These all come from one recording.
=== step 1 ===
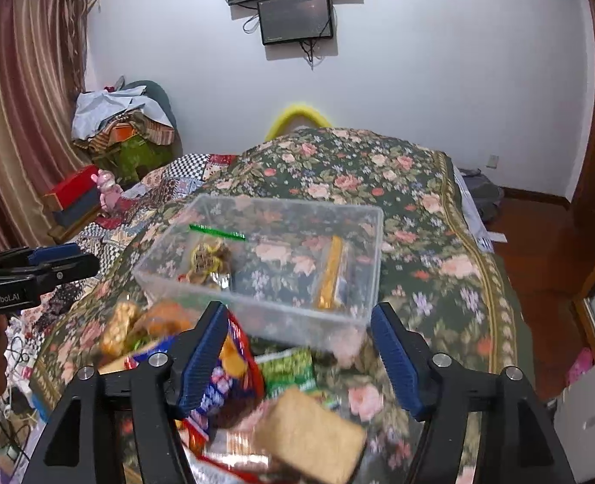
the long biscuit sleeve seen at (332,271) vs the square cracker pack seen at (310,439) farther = the long biscuit sleeve
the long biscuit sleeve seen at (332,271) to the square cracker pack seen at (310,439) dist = 176 millimetres
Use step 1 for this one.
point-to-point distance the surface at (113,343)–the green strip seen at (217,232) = 191 millimetres
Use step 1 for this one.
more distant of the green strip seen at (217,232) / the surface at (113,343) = the green strip seen at (217,232)
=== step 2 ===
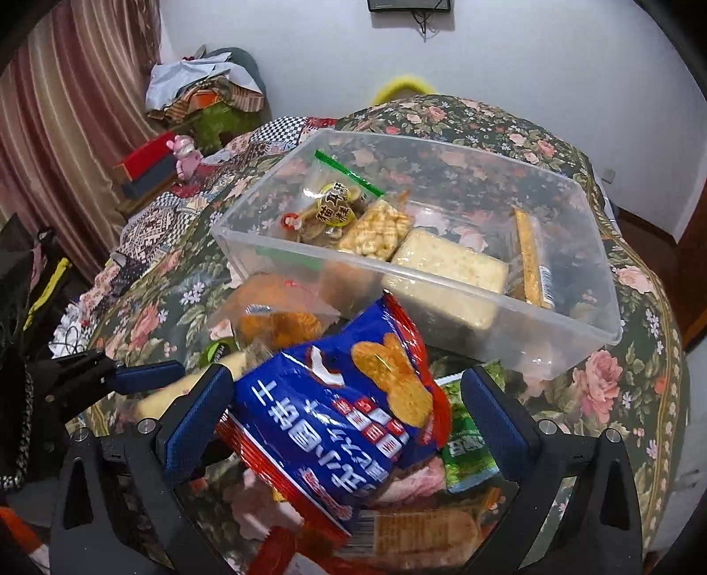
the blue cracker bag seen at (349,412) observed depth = 100 millimetres
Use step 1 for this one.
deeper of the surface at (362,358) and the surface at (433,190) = the surface at (433,190)
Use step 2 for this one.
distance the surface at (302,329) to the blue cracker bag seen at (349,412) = 52 millimetres
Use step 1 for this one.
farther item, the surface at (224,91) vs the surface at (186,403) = the surface at (224,91)
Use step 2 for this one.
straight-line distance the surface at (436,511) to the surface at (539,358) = 105 millimetres
